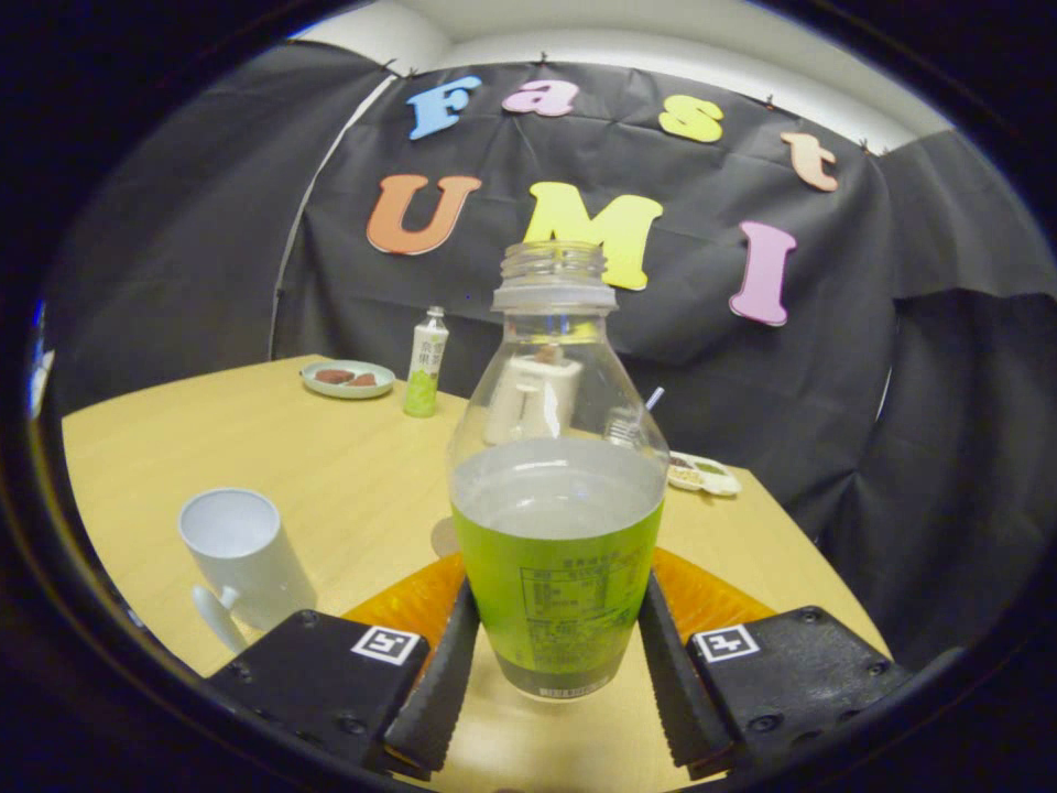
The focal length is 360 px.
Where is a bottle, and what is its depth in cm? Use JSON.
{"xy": [558, 453], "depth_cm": 8.6}
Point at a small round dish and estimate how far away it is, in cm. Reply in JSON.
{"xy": [348, 392], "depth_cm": 58.4}
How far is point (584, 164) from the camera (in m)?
0.706
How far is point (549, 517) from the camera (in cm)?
8.1
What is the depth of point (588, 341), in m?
0.094
